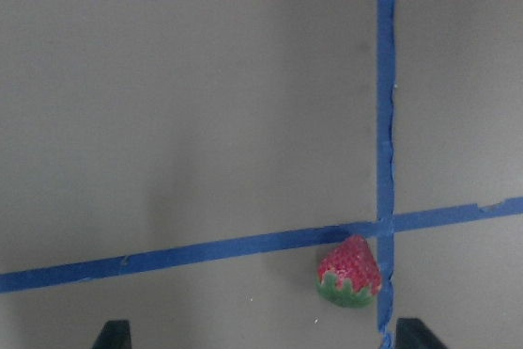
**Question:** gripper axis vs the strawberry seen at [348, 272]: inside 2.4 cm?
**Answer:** No

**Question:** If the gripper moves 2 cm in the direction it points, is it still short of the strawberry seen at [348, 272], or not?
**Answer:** Yes

